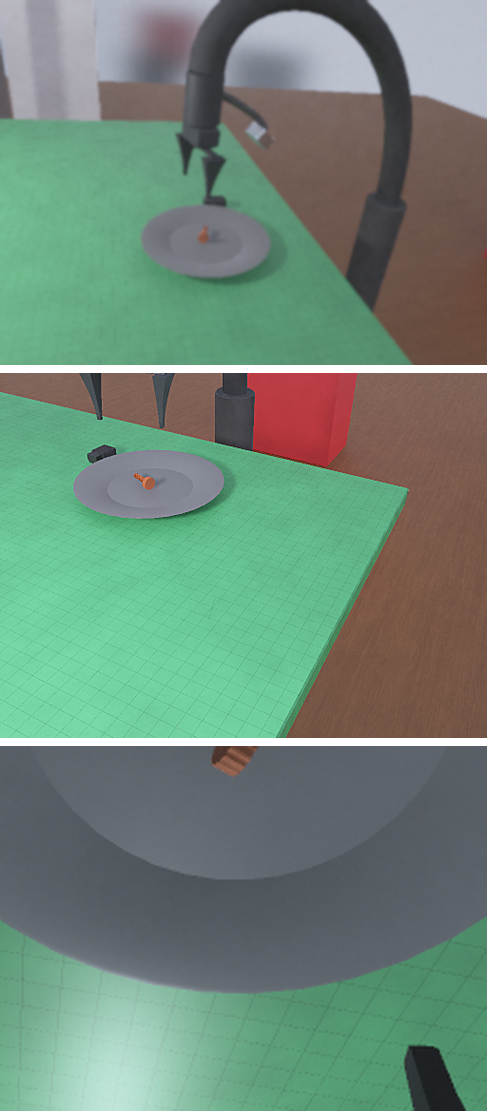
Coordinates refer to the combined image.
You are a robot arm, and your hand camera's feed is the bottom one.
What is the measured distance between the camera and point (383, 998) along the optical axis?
27.8 centimetres

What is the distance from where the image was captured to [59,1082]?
0.321 metres

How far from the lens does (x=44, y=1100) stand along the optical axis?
1.089ft

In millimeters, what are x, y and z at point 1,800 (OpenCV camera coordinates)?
(-77, -41, 199)

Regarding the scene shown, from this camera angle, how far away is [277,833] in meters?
0.215

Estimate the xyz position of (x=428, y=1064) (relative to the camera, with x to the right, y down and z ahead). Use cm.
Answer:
(3.3, 2.4, 11.5)

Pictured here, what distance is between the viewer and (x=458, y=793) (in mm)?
202

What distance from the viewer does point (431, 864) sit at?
0.710 ft

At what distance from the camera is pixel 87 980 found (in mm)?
270

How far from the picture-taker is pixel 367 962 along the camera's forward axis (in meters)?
0.241

